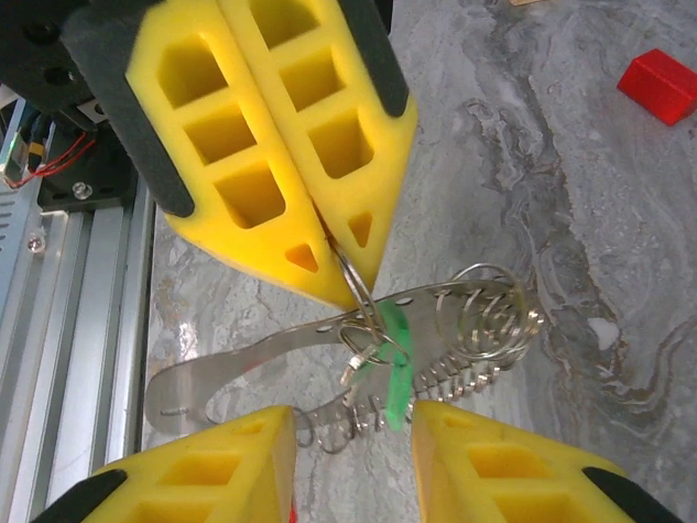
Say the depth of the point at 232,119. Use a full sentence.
From the lens, the point at 232,119 is about 77 millimeters away.
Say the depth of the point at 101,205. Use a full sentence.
From the lens, the point at 101,205 is about 327 millimeters away.
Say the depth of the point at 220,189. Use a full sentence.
From the lens, the point at 220,189 is about 78 millimeters away.
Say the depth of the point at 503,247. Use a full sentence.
From the lens, the point at 503,247 is about 308 millimeters away.
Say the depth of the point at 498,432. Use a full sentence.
From the lens, the point at 498,432 is about 75 millimeters away.
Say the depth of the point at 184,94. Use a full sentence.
From the lens, the point at 184,94 is about 79 millimeters away.
